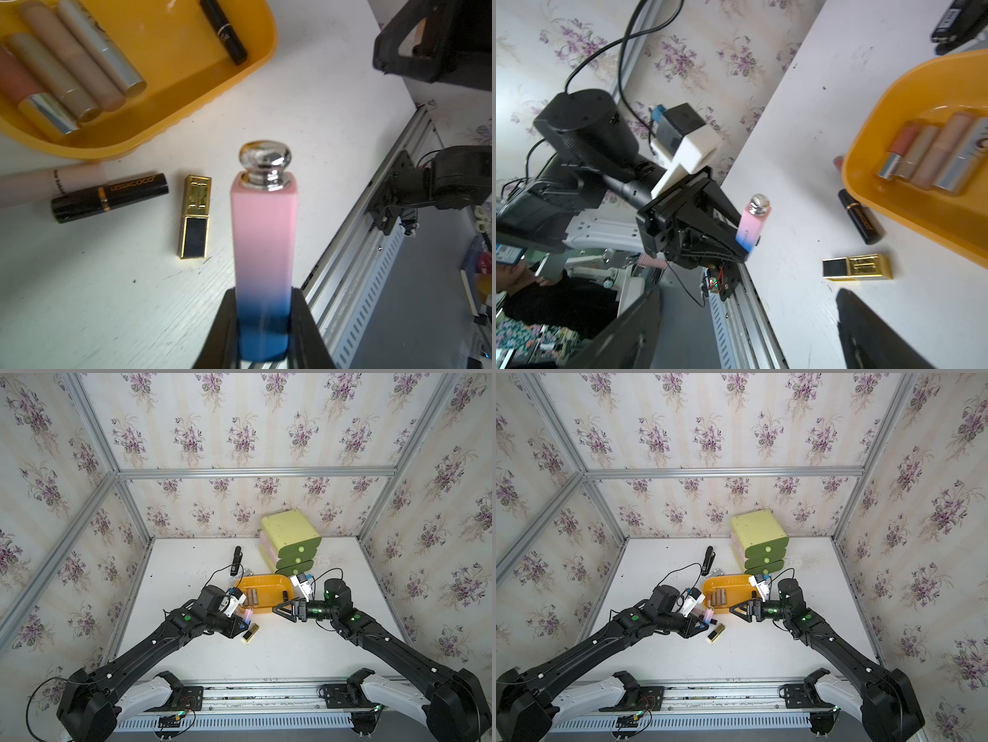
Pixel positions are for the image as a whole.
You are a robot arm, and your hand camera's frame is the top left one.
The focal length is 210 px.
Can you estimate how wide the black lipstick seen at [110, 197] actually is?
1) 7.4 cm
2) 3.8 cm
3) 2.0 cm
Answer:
3
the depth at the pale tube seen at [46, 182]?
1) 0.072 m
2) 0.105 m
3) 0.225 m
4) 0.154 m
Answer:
4
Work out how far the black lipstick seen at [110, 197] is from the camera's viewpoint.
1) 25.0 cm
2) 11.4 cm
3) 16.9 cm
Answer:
3
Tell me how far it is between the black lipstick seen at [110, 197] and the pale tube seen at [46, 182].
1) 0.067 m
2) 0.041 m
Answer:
2
